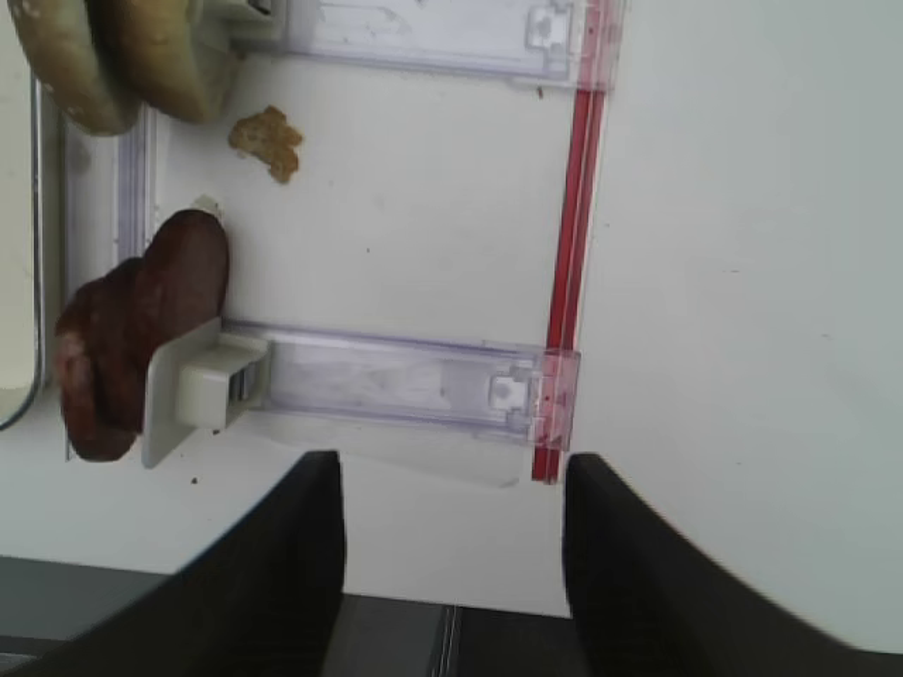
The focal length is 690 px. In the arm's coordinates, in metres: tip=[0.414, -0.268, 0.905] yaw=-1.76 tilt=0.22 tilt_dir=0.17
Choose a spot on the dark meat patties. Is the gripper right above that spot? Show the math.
Dark meat patties: pixel (136, 332)
Where the gripper would land: (481, 338)
Offset right in the picture ≈ -0.102 m
Offset up in the picture ≈ 0.012 m
Picture right, in the arm's axes = (cos(yaw), sin(yaw)) = (cos(-1.76), sin(-1.76)) = (-0.188, -0.982)
Picture up, in the arm's axes = (-sin(yaw), cos(yaw)) = (0.982, -0.188)
Move = offset right × picture right + offset up × picture up = -0.102 × (-0.188, -0.982) + 0.012 × (0.982, -0.188) = (0.031, 0.098) m
Target = tip + move = (0.414, -0.268) + (0.031, 0.098) = (0.445, -0.170) m
Length of the move = √(0.031² + 0.098²) = 0.103 m
Lined up (within 0.02 m)? 0.103 ≥ 0.02, so no
